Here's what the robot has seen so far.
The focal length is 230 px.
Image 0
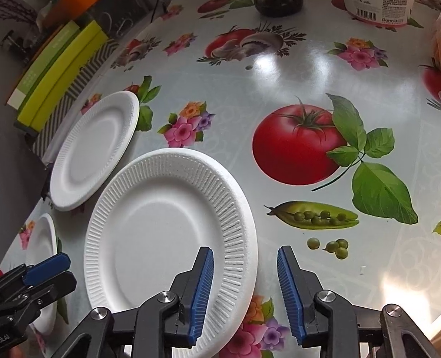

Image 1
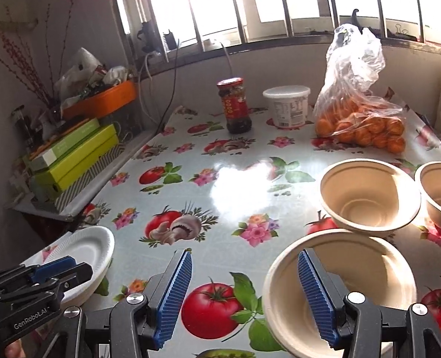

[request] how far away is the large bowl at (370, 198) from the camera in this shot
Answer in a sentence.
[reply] Along the camera's viewing axis, the large bowl at (370, 198) is 26.0 centimeters out.
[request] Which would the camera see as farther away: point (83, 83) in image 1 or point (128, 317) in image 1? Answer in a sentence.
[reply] Of point (83, 83) in image 1 and point (128, 317) in image 1, the more distant from the viewpoint is point (83, 83) in image 1.
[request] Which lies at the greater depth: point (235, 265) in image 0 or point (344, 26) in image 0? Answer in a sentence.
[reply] Out of point (235, 265) in image 0 and point (344, 26) in image 0, the one further from the camera is point (344, 26) in image 0.
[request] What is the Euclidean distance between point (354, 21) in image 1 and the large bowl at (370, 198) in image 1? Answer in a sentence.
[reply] Measured in 3D, the distance from point (354, 21) in image 1 to the large bowl at (370, 198) in image 1 is 59.5 centimeters.
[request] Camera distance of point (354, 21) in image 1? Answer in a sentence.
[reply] Looking through the camera, point (354, 21) in image 1 is about 48.1 centimeters away.
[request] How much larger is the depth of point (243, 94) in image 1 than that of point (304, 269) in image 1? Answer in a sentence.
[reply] From the viewpoint, point (243, 94) in image 1 is farther than point (304, 269) in image 1 by approximately 43.6 centimeters.
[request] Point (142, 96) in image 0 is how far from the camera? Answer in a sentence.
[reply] Point (142, 96) in image 0 appears at a camera distance of 27.0 centimeters.
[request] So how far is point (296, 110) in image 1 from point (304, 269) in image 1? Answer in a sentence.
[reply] Measured point to point, point (296, 110) in image 1 and point (304, 269) in image 1 are 47.2 centimeters apart.
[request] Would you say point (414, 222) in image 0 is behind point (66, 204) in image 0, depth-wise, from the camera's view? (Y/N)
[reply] N
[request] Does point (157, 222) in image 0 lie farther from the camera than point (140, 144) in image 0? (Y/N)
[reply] N
